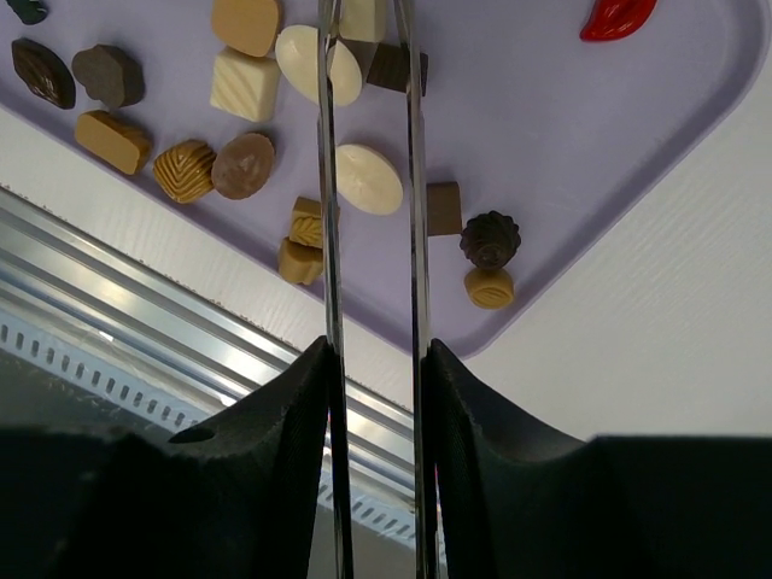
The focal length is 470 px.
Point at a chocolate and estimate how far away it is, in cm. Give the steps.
Location: (39, 66)
Edge pixels: (28, 86), (59, 60)
Size in the image = √((59 - 28)² + (86 - 60)²) = 40 px
True size ≈ 1.9 cm
Distance from the camera = focal length × true size / size in the image = 470 × 1.9 / 40 = 22.3 cm
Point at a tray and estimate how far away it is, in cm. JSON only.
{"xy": [556, 129], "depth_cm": 21.0}
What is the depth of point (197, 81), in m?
0.220
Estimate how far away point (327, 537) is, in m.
0.397
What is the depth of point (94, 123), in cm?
22.0
